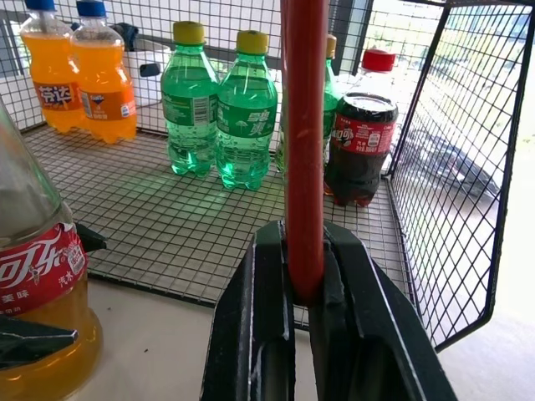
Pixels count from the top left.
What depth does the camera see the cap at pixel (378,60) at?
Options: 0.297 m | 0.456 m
0.297 m
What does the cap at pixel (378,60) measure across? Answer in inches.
0.7 in
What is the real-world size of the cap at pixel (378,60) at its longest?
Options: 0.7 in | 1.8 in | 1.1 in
1.1 in
